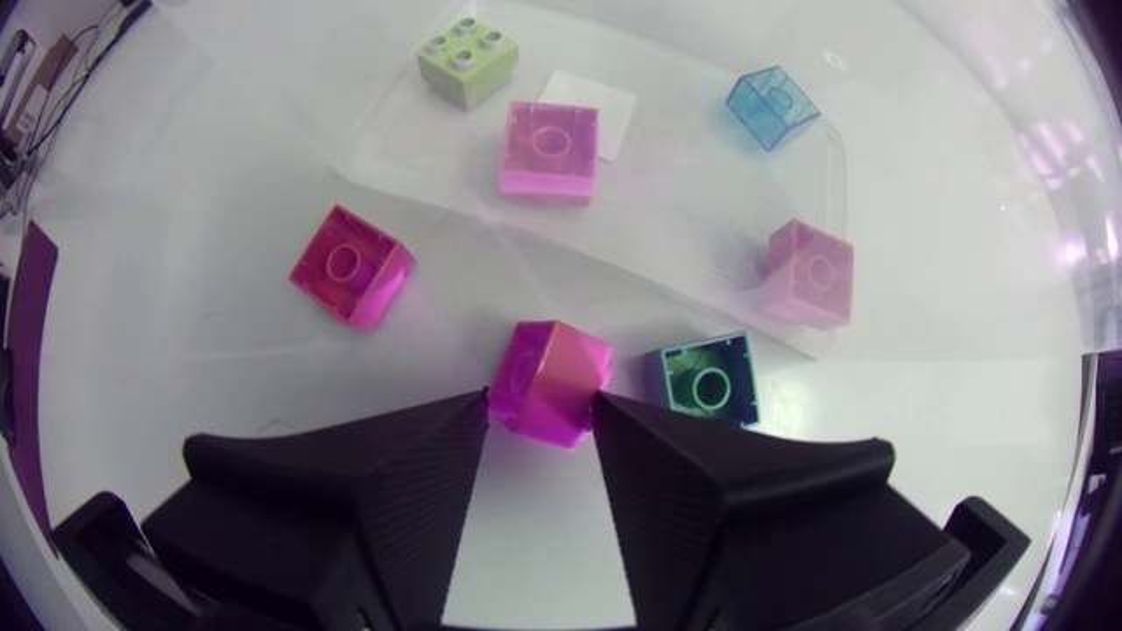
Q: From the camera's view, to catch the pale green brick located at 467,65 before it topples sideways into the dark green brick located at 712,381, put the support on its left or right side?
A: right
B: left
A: A
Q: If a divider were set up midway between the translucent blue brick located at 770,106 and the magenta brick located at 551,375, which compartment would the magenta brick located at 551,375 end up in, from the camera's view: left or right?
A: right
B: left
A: B
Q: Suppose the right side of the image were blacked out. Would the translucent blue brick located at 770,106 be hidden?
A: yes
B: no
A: A
